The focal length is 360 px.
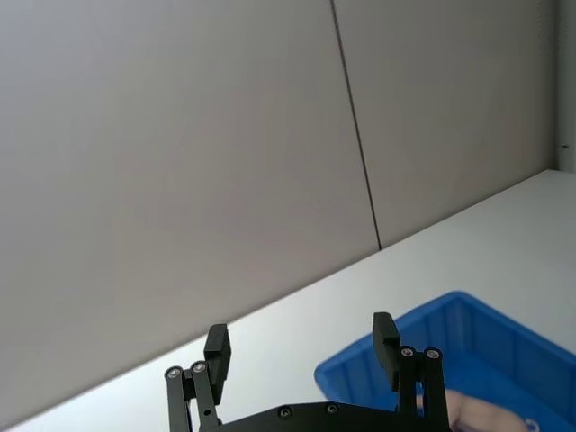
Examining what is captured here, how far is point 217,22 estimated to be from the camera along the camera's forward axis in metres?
0.441

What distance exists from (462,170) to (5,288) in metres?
0.715

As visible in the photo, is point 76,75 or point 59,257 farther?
point 59,257

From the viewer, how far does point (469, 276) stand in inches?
19.45

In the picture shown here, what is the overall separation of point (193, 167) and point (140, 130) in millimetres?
79

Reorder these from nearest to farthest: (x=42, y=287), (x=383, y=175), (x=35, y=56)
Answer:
(x=35, y=56)
(x=42, y=287)
(x=383, y=175)

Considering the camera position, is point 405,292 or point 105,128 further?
point 405,292

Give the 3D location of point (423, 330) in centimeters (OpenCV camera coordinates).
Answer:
(13.6, 12.2, 35.7)

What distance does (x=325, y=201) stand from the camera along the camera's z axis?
56.3cm

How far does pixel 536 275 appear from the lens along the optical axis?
1.513 ft

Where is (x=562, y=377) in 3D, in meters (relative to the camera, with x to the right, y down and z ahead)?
(0.216, 0.132, 0.278)

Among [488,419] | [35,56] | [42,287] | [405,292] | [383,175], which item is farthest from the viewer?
[383,175]

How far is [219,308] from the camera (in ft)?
1.742

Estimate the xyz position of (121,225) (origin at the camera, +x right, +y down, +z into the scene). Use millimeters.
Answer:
(-216, 19, 455)

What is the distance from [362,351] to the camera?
1.085 feet

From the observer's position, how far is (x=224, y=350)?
16.5cm

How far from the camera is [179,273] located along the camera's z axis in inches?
19.63

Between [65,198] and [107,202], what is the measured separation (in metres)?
0.046

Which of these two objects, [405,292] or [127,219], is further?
[405,292]

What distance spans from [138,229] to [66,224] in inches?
3.24

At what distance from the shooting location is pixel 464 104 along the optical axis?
2.016ft

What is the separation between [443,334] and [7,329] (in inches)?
19.84

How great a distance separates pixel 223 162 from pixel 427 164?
0.359m
